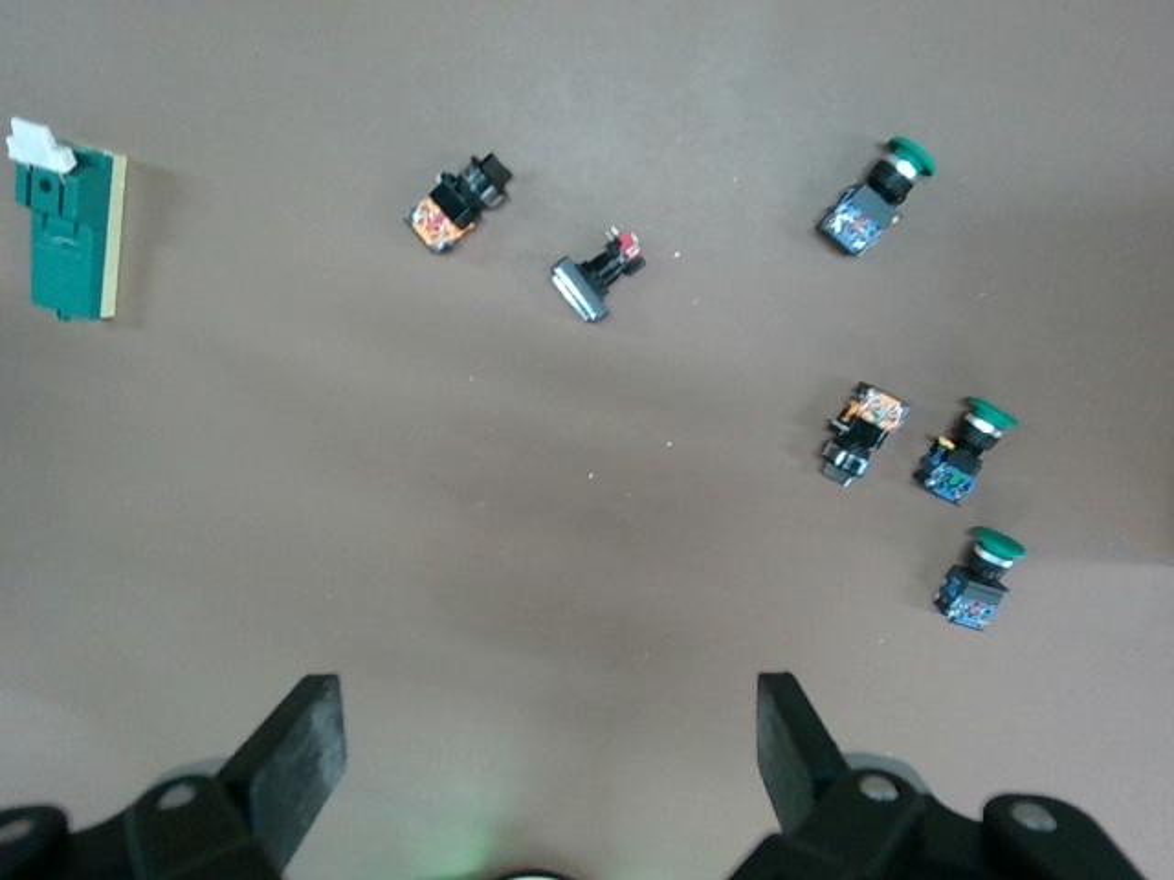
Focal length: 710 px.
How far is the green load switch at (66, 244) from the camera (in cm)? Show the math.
Real size ≈ 12.6 cm
Edges: (66, 145), (66, 319)
Size in pixels = 319 − 145 = 174 px
Depth = focal length × real size / size in pixels = 710 × 12.6 / 174 = 51.4 cm
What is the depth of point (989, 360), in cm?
54.0
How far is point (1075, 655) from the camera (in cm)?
60.9
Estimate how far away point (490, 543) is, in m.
0.593
